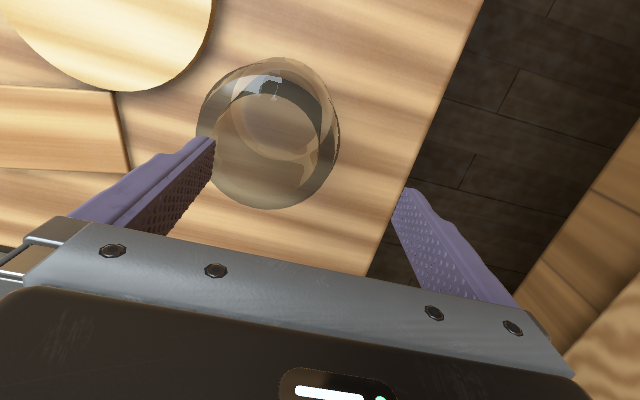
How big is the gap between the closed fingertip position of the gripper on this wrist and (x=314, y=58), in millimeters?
148

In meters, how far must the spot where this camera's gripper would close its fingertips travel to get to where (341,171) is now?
0.145

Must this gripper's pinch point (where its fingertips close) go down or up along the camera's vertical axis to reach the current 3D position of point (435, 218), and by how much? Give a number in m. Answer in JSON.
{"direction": "down", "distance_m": 0.019}

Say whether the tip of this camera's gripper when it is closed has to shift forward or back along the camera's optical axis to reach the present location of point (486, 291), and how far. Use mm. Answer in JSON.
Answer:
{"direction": "back", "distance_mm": 78}

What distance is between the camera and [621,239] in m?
0.442

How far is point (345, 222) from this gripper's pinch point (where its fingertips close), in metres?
0.176

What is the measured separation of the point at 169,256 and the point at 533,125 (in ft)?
4.091

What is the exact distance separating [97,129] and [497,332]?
0.347 m

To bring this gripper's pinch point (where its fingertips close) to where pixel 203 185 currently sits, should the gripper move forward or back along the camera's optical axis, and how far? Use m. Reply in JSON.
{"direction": "back", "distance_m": 0.018}

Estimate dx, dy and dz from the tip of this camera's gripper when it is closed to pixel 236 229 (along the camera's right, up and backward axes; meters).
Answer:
(-0.088, -0.044, -0.170)

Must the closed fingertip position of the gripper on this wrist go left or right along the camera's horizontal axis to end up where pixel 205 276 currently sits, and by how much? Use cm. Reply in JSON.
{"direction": "left", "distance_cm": 1.7}

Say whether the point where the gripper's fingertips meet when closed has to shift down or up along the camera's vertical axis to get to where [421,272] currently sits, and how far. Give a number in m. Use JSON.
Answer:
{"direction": "down", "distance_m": 0.043}

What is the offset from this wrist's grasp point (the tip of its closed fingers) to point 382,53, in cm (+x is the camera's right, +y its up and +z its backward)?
(6.2, 11.9, -9.2)

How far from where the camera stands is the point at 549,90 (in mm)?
990

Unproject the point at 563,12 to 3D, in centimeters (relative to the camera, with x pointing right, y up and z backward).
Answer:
(69.3, 53.4, -89.6)

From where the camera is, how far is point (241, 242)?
36.3 cm

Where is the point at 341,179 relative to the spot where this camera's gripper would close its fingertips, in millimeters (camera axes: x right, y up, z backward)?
(29, 11, -145)

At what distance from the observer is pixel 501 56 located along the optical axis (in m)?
0.944

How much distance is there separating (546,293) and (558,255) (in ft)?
0.223

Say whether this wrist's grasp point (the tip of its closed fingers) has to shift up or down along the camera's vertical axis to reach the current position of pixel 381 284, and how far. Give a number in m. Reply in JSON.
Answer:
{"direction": "down", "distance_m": 0.031}
